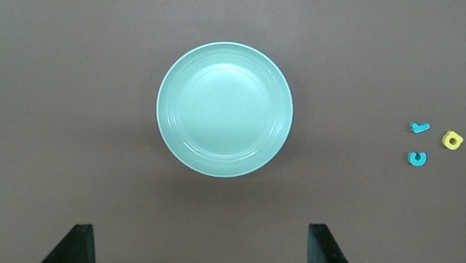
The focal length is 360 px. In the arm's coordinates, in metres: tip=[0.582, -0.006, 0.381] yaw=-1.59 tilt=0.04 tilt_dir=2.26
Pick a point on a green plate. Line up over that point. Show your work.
Green plate: pixel (225, 102)
Spot straight below the gripper: (225, 107)
Offset right in the image ~ 0.000 m
Offset up in the image ~ 0.008 m
Image right, in the arm's axes = (cos(yaw), sin(yaw)) = (cos(-1.59), sin(-1.59)) = (-0.019, -1.000)
Image up, in the arm's axes = (-sin(yaw), cos(yaw)) = (1.000, -0.019)
Move = offset right * image right + offset up * image up = 0.000 * (-0.019, -1.000) + 0.008 * (1.000, -0.019) = (0.008, 0.000) m
Goal = tip + move = (0.582, -0.006) + (0.008, 0.000) = (0.590, -0.006) m
Length of the move = sqrt(0.008**2 + 0.000**2) = 0.008 m
Lined up before the move (within 0.02 m)? 0.008 < 0.02, so yes
